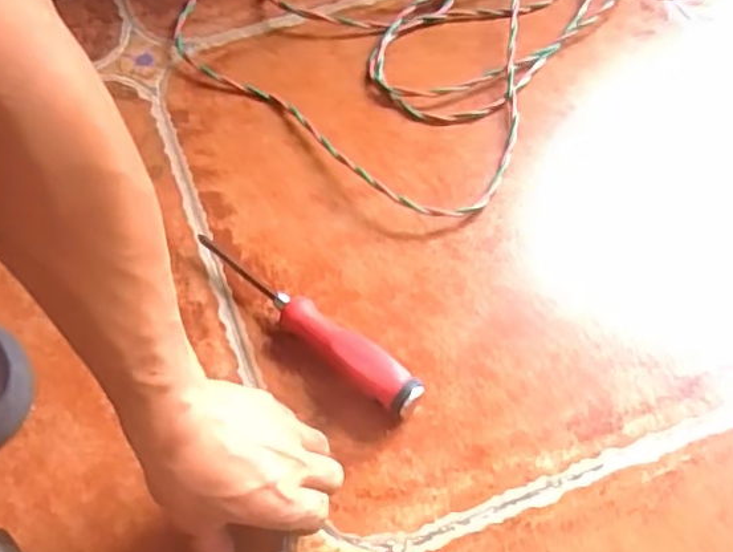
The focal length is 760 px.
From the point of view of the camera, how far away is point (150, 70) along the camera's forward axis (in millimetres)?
702

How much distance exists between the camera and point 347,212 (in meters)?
0.61

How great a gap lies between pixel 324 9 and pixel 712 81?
36.5cm

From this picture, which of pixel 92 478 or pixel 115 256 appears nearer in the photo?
pixel 115 256

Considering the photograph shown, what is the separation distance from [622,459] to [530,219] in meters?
0.20

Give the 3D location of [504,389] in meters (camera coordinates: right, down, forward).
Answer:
(0.096, 0.079, 0.527)

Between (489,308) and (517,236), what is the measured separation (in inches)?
2.70

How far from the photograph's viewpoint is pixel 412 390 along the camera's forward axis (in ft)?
1.63

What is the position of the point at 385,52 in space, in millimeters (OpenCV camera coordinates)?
(17, -205, 701)

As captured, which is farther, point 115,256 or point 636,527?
point 636,527

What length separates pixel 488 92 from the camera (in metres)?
0.67

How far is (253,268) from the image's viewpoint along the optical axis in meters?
0.58

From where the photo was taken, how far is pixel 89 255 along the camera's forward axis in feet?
1.04

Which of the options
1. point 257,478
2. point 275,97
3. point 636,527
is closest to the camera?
point 257,478

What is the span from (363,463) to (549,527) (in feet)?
0.41

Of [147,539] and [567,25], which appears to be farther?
[567,25]

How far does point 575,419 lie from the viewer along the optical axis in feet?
1.69

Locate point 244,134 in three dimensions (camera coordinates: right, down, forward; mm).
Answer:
(-106, -123, 662)

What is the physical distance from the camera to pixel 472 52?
0.70 m

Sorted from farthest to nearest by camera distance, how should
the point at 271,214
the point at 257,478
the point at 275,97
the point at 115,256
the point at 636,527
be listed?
1. the point at 275,97
2. the point at 271,214
3. the point at 636,527
4. the point at 257,478
5. the point at 115,256

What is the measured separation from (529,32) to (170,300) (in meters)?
0.48

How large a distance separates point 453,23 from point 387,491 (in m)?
0.46

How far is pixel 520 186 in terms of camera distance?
623 millimetres
